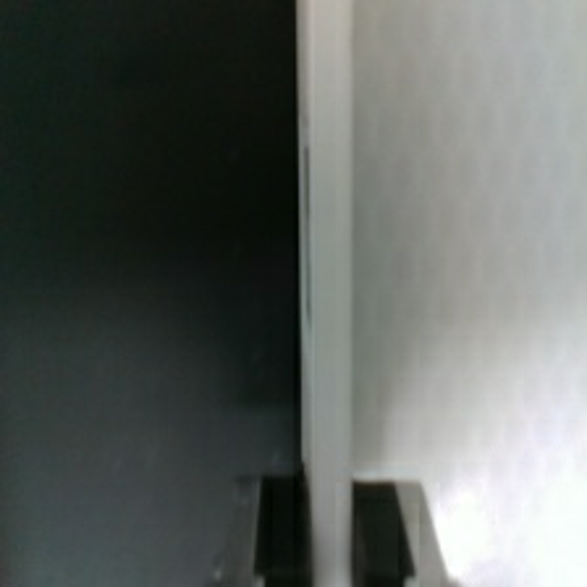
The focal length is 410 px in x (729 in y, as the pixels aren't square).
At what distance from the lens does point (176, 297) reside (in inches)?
4.35

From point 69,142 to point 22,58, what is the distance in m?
0.01

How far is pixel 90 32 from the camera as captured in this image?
4.02 inches

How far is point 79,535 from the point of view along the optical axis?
0.386 feet

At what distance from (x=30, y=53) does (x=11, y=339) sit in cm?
4.2

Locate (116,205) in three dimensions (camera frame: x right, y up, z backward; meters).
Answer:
(-0.047, 0.012, -0.107)

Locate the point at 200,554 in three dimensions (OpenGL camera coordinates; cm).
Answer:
(-2.8, -4.3, -12.0)

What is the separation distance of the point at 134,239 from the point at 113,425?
1.18 inches

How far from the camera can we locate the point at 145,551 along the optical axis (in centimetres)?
11.9

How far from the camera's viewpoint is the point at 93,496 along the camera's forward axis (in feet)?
0.38

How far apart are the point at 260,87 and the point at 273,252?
0.95 inches

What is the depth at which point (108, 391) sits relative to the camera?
113 mm

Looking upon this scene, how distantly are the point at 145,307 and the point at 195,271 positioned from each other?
14 millimetres

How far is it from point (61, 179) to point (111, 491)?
49 mm

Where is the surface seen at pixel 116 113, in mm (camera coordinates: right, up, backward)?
(-45, 25, -104)

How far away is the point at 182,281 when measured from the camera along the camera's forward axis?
11.0cm

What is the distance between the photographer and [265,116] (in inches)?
4.18

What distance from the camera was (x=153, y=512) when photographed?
118 mm
